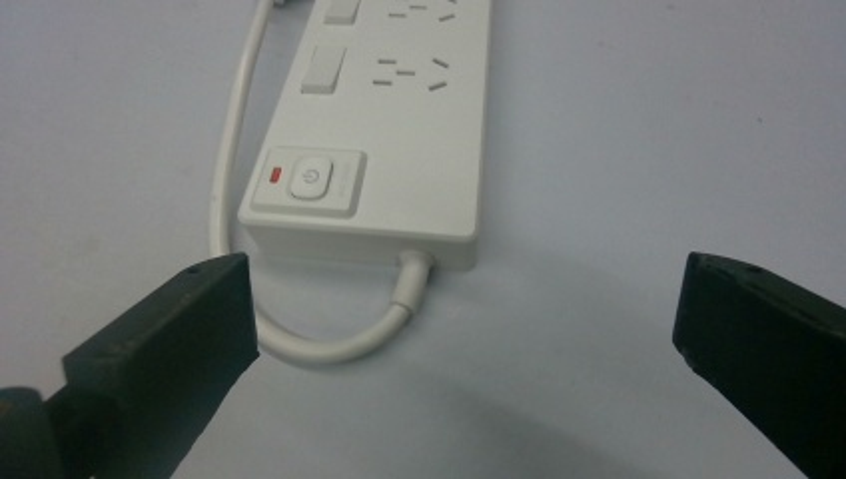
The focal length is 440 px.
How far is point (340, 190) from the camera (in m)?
0.155
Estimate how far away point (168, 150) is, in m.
0.202
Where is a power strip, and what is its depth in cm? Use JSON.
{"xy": [362, 194], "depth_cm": 15.6}
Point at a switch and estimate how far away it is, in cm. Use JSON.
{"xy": [328, 58], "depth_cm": 19.0}
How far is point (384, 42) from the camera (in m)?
0.195
